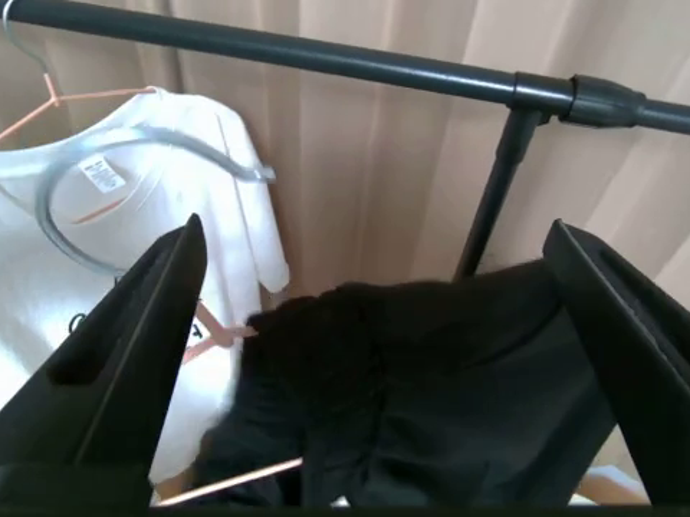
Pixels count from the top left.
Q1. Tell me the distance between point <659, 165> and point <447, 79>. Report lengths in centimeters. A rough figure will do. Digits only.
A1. 45

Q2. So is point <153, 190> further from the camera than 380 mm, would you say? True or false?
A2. true

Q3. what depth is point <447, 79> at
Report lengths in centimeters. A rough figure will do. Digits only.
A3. 33

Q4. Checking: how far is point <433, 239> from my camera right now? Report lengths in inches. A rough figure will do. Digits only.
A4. 32

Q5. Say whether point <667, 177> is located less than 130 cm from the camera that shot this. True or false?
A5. true

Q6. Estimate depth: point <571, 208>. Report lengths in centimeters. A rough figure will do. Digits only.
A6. 68

